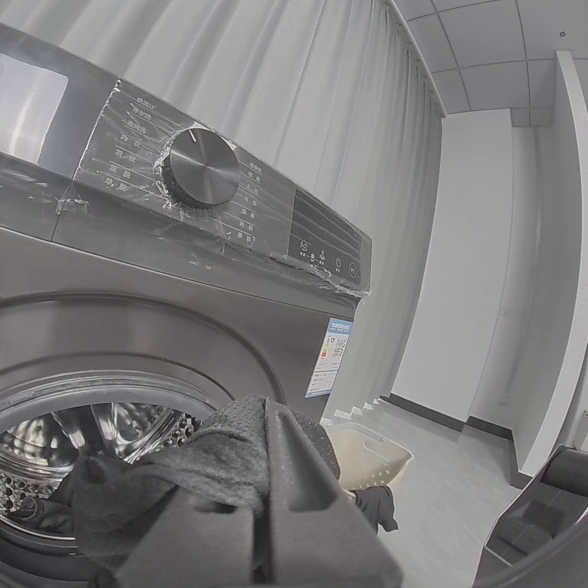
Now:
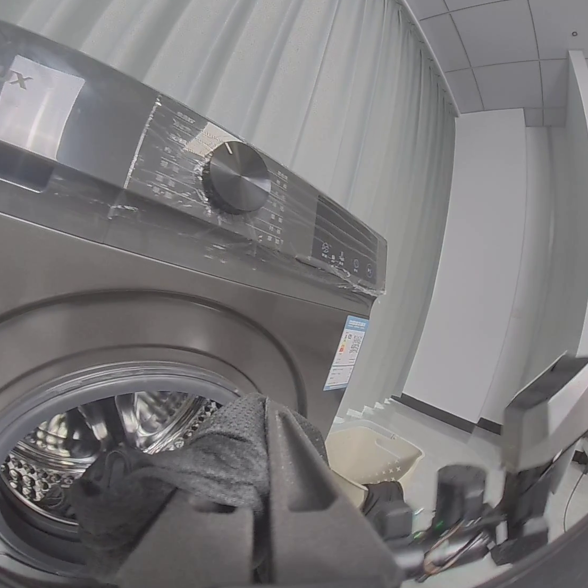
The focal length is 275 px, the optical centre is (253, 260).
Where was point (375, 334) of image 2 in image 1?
[360, 336]
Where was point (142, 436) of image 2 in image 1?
[121, 444]
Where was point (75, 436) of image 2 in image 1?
[53, 444]
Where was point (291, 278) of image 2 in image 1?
[265, 279]
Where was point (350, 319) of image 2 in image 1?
[332, 322]
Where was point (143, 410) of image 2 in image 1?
[123, 417]
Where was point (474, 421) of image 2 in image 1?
[464, 420]
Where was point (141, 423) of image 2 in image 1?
[120, 431]
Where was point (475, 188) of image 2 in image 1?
[461, 188]
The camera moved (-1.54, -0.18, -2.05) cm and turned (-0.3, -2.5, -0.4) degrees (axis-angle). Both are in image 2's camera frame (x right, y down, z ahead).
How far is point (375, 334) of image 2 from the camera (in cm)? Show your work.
In image 1: (360, 336)
Lens distortion: too large to triangulate
Depth ≈ 157.5 cm
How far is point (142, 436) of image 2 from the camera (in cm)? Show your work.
In image 1: (121, 444)
Lens distortion: too large to triangulate
Depth ≈ 51.0 cm
